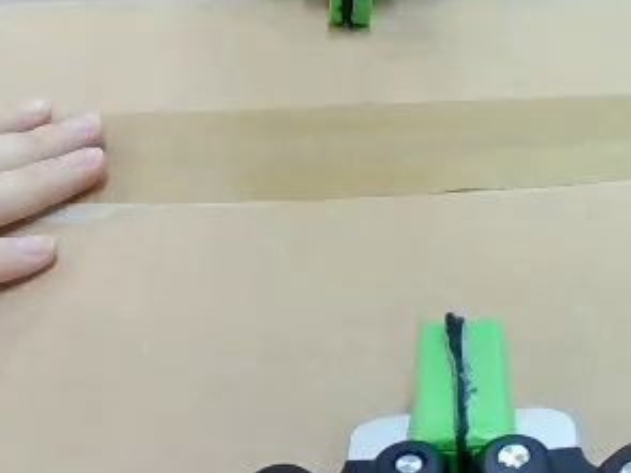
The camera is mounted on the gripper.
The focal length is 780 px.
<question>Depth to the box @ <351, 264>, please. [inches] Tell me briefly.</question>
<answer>Maybe 7.9 in.</answer>
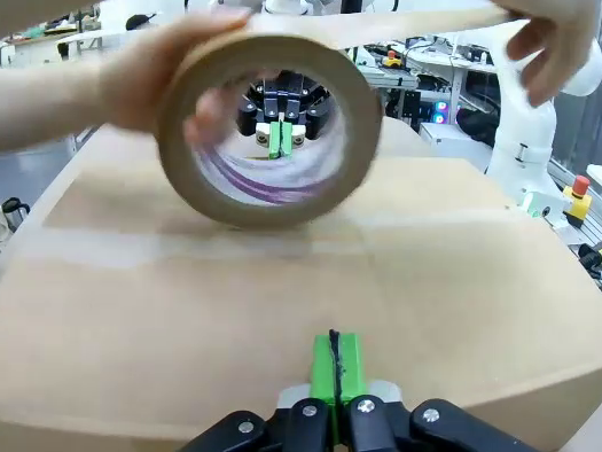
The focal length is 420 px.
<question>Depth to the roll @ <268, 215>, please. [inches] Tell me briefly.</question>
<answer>Maybe 9.1 in.</answer>
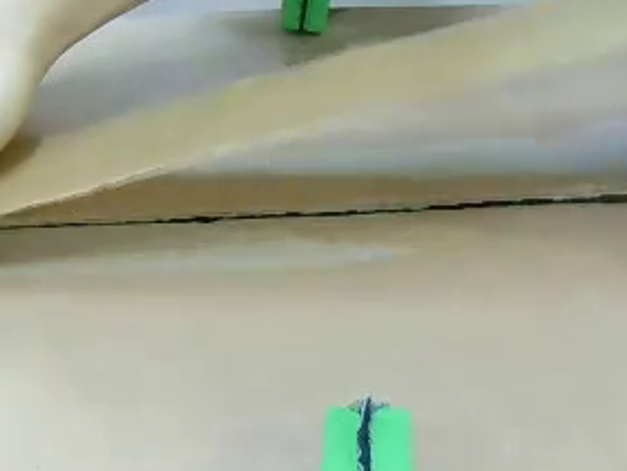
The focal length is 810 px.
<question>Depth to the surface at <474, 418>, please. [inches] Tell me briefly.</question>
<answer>Maybe 6.3 in.</answer>
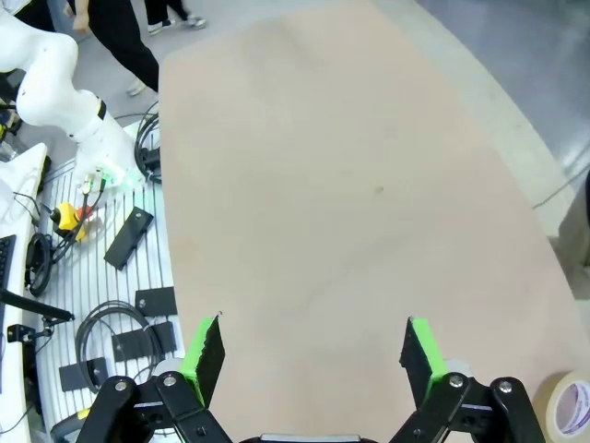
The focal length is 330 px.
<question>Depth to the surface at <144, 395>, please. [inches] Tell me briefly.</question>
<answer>Maybe 3.5 in.</answer>
